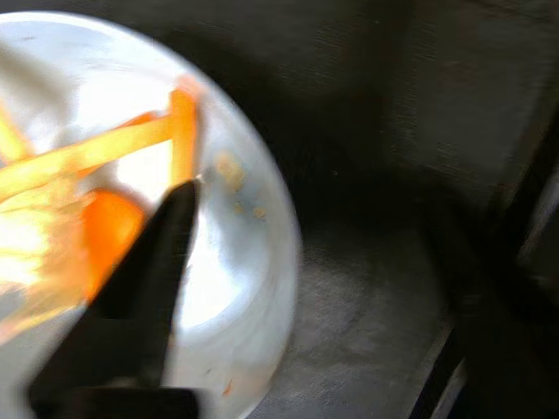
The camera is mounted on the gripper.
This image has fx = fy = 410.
Looking through the camera, the dish at (242, 296) is about 14.0 centimeters away.
Relative to the camera, the tray at (377, 296) sits at a depth of 13.8 centimeters.
From the camera's viewpoint, the closer of the spot at pixel (220, 277) and the scraps at (27, 234) is the scraps at (27, 234).
Checking the spot at pixel (222, 324) against the spot at pixel (471, 27), the farther from the camera turns out to be the spot at pixel (222, 324).
The spot at pixel (466, 77) has a depth from the camera of 12.0 centimeters.
distance from the tray at (377, 296) to the dish at (242, 296) is roughly 4.6 centimeters
The scraps at (27, 234) lies at a distance from the spot at pixel (337, 229) of about 8.9 centimeters.
The distance from the camera to the spot at pixel (337, 229) is 13.5 centimeters.
